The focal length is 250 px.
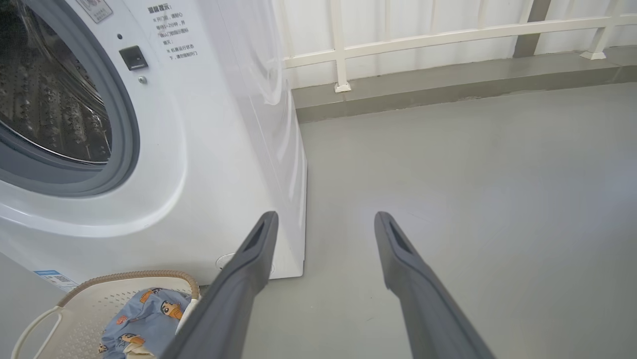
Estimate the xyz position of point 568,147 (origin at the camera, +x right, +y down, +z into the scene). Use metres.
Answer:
(0.696, -0.084, 0.661)

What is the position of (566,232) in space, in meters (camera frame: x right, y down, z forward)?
(0.501, 0.108, 0.478)

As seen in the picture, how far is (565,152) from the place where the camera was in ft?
2.125

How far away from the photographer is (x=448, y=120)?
2.865 ft

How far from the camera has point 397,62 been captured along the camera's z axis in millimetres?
1109

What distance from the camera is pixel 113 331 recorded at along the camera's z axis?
1.241 feet

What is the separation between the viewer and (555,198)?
545mm

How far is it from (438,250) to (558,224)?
0.846 ft

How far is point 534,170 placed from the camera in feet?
2.034

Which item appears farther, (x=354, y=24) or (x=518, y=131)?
(x=354, y=24)

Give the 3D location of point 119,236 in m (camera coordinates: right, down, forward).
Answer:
(-0.318, 0.093, 0.391)

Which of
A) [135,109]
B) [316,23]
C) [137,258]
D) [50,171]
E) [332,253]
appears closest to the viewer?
[135,109]

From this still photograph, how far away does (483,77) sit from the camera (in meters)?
0.966

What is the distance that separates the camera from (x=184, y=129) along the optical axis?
0.274 m

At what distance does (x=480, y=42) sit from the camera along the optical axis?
1.048 meters

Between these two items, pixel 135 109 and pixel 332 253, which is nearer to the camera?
pixel 135 109

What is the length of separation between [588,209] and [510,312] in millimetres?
329

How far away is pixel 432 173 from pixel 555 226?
10.89 inches

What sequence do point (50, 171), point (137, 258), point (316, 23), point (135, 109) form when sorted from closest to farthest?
point (135, 109)
point (50, 171)
point (137, 258)
point (316, 23)

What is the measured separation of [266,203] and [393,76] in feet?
3.296

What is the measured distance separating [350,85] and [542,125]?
0.714 m

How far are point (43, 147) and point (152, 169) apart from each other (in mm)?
232

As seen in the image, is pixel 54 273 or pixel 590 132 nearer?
pixel 54 273
